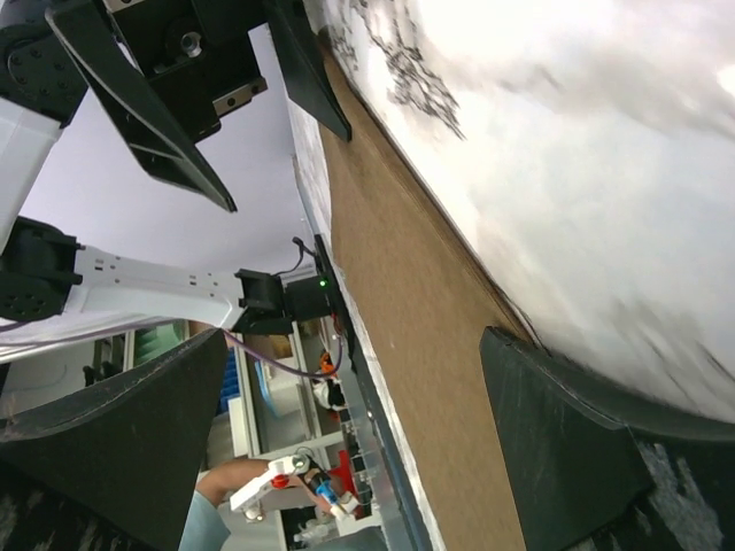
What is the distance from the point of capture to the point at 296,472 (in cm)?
95.4

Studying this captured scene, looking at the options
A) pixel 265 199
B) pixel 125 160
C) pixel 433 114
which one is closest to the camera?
pixel 433 114

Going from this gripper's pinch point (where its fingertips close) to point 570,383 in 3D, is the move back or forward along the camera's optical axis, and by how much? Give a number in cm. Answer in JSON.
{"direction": "back", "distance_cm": 5.5}

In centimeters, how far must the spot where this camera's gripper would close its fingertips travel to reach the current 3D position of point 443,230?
5.6

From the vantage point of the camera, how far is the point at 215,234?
2.935ft

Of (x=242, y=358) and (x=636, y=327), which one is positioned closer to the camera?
(x=636, y=327)

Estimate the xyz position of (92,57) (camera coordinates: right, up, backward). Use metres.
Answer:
(-0.140, 0.111, -0.224)

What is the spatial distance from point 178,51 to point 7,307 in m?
0.334

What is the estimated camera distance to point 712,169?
6.5 cm

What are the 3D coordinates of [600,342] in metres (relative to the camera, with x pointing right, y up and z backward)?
(0.051, -0.014, -0.100)

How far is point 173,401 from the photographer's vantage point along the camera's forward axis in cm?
11.0

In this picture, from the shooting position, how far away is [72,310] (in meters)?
0.490

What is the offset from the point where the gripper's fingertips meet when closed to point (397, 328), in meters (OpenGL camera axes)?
(0.024, -0.014, -0.146)

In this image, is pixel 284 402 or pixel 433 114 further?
pixel 284 402

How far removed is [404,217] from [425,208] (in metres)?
0.034

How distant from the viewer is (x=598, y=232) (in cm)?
9.1

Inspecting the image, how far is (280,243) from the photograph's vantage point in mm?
967

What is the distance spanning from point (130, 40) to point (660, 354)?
301 mm

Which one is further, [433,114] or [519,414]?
[433,114]

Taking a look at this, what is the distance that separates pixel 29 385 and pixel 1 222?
9.697 ft

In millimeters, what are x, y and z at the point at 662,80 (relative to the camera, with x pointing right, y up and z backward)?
(45, 30, -69)

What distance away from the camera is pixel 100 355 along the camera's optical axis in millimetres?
2743

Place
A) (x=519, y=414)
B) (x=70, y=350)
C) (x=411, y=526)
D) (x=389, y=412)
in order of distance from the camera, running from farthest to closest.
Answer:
1. (x=70, y=350)
2. (x=411, y=526)
3. (x=389, y=412)
4. (x=519, y=414)

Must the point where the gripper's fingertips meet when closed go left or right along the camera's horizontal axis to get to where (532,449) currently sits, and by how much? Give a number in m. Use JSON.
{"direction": "right", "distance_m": 0.044}

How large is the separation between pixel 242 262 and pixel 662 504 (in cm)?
97.0

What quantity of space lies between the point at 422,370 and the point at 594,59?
0.665 feet

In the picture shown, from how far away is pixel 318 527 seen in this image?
7.800 feet
